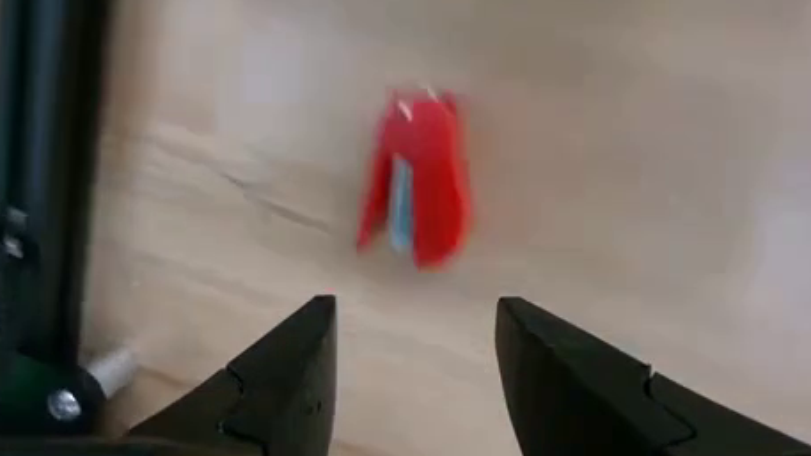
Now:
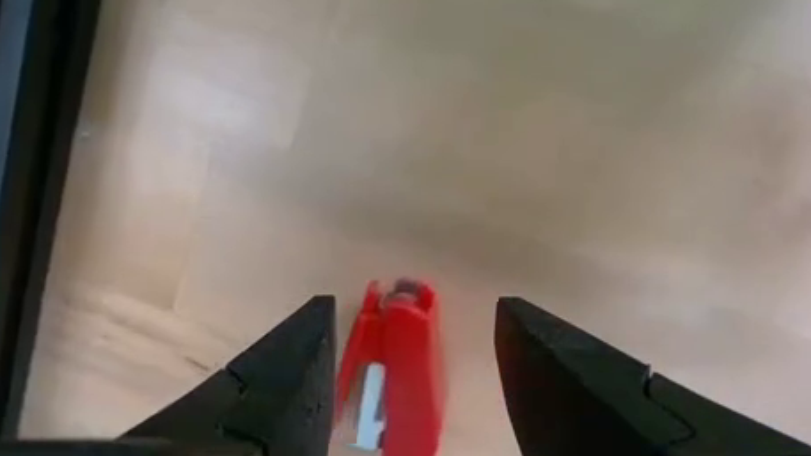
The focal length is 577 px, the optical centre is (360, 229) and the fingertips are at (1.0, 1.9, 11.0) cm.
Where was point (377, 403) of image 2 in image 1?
[406, 199]
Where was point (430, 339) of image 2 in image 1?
[452, 140]
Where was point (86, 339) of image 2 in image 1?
[137, 167]
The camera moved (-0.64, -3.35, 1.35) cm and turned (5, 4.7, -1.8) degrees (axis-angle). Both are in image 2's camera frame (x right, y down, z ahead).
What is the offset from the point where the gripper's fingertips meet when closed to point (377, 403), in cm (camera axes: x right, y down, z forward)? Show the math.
Same point in image 1: (406, 199)
Lens distortion: small
With the camera's turn undone = (406, 199) rotated by (-5, -4.7, 1.8) degrees = (359, 250)
Parallax in y = 250 - 403 = -153 px
Pixels from centre = 250 - 229 = 21 px
Depth = (focal length * move down - pixels from centre * move ahead) / parallax = (577 * (-3.35) - 21 * 1.35) / (-153) = (-1932.95 - 28.35) / (-153) = -1961.3 / (-153) = 12.8 cm
Right of the camera = (x - centre x) * depth / focal length = (377 - 360) * 12.8 / 577 = 0.4 cm
Down from the camera = (y - centre y) * depth / focal length = (403 - 229) * 12.8 / 577 = 3.9 cm
From the fingertips = (right, down, depth) - fingertips = (0.4, 3.9, 12.8) - (1.0, 1.9, 11.0) = (-0.6, 2.0, 1.8) cm
Between the fingers? no
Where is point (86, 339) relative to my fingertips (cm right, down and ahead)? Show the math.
Same point in image 1: (137, 167)
Lens distortion: small
With the camera's turn undone = (137, 167) rotated by (-5, -4.7, 1.8) degrees = (84, 208)
Parallax in y = 208 - 339 = -131 px
Pixels from centre = 208 - 229 = -21 px
Depth = (focal length * move down - pixels from centre * move ahead) / parallax = (577 * (-3.35) - (-21) * 1.35) / (-131) = (-1932.95 - (-28.35)) / (-131) = -1904.6 / (-131) = 14.5 cm
Right of the camera = (x - centre x) * depth / focal length = (86 - 360) * 14.5 / 577 = -6.9 cm
Down from the camera = (y - centre y) * depth / focal length = (339 - 229) * 14.5 / 577 = 2.8 cm
From the fingertips = (right, down, depth) - fingertips = (-6.9, 2.8, 14.5) - (1.0, 1.9, 11.0) = (-7.9, 0.9, 3.5) cm
Between the fingers? no
